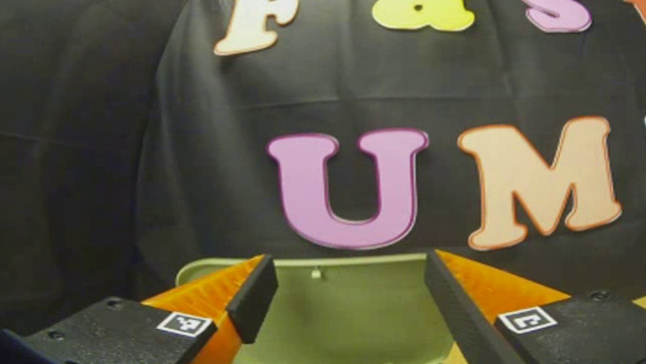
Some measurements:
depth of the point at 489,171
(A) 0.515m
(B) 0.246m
(A)
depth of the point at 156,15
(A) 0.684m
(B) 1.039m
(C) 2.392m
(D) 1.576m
(A)
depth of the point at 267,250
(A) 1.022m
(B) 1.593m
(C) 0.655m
(C)
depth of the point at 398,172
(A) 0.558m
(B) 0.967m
(A)
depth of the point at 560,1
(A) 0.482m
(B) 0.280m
(A)
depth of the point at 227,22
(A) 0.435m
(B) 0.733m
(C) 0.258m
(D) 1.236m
(B)
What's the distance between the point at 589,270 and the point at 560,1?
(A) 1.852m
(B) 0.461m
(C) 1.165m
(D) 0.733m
(D)
